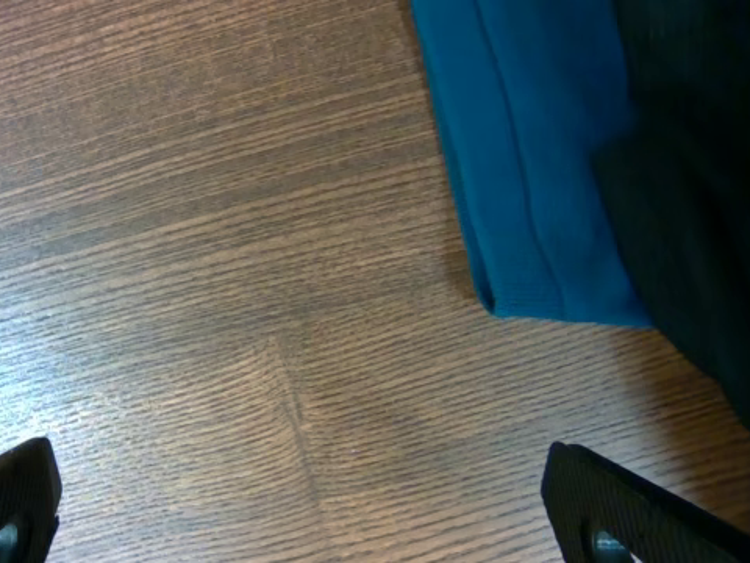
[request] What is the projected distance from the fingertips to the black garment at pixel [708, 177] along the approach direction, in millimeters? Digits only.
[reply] 65
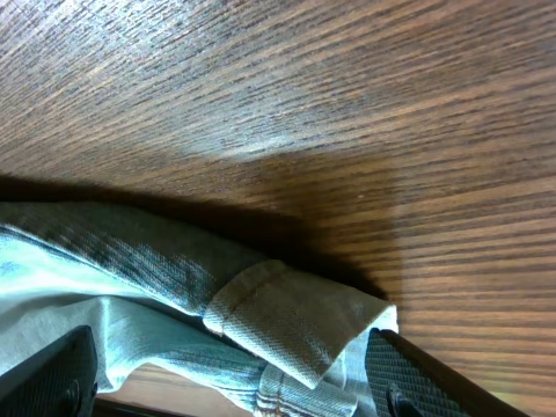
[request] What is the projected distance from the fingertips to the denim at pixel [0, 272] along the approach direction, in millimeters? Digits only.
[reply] 63
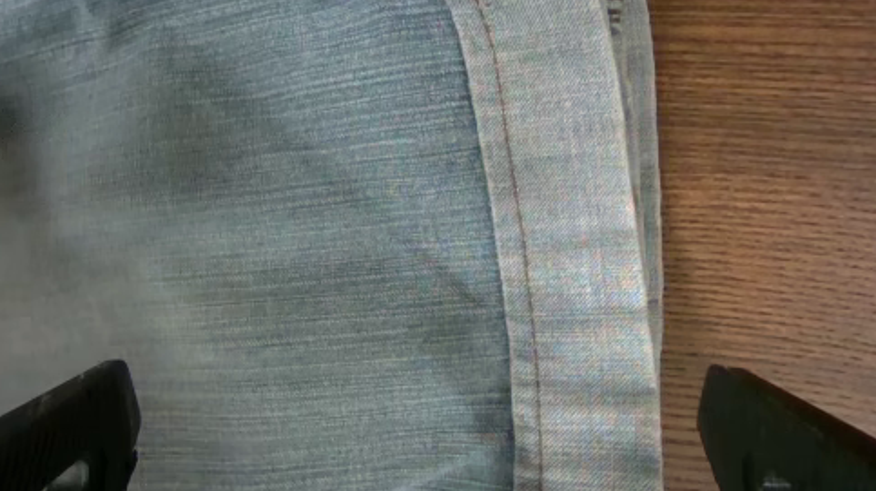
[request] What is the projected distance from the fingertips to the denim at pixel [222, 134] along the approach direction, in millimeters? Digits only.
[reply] 90
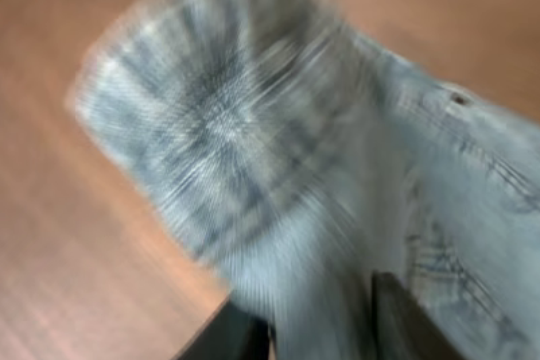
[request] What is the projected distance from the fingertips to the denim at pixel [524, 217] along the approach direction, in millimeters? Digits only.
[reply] 114
